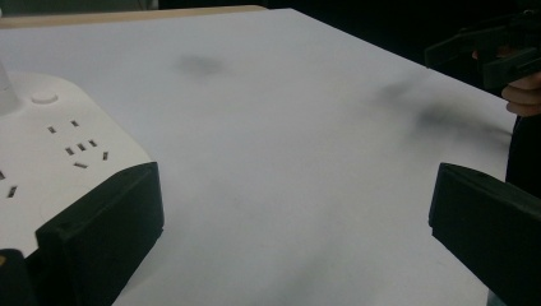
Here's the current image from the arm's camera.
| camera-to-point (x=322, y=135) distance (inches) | 11.1 |
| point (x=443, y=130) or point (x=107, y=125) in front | point (x=107, y=125) |
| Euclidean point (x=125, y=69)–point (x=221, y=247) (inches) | 9.1 |
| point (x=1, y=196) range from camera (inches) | 5.2 |
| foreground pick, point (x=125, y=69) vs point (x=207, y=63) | point (x=125, y=69) |
